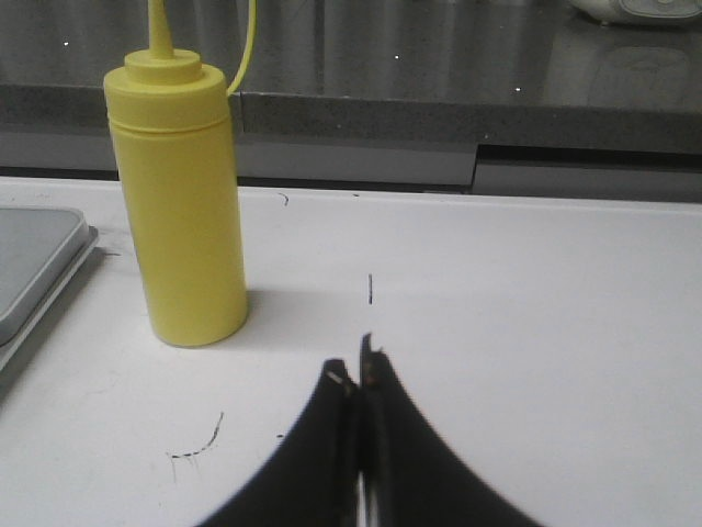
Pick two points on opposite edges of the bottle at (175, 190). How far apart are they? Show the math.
True span ≈ 17.5 cm
Opposite edges: (171, 344), (179, 49)
Apparent span = √((179 − 171)² + (344 − 49)²) = 295 px
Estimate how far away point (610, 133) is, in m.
0.497
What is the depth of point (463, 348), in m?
0.352
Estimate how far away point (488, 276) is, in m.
0.424
